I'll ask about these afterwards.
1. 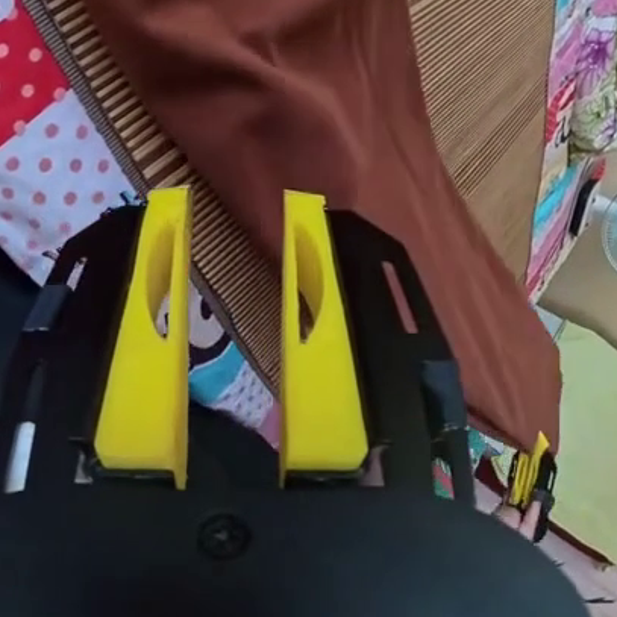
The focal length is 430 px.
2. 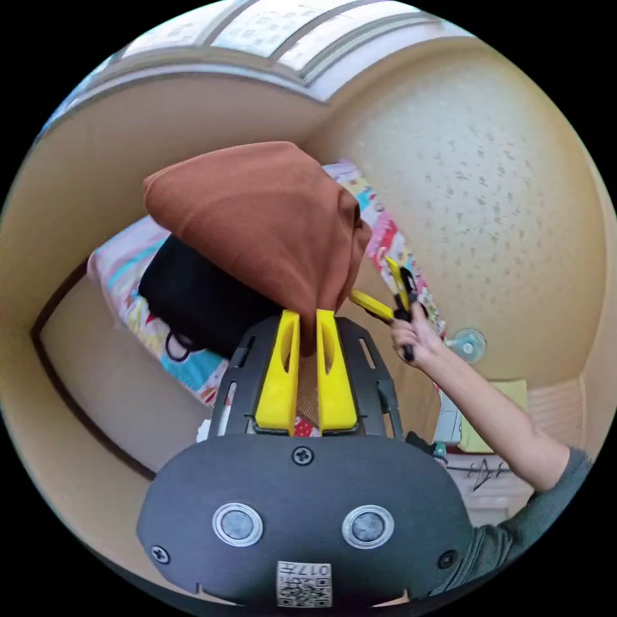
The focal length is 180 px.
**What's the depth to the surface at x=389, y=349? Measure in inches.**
about 35.5 inches

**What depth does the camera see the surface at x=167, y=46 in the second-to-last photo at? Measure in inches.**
about 7.6 inches

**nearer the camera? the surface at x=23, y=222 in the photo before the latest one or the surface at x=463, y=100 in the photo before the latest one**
the surface at x=23, y=222 in the photo before the latest one

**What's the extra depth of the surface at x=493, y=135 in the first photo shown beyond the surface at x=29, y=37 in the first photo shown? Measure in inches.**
about 17.5 inches

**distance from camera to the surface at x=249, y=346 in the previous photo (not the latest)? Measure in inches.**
about 17.3 inches

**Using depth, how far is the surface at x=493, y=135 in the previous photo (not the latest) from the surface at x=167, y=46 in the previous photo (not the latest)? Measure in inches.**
about 22.4 inches

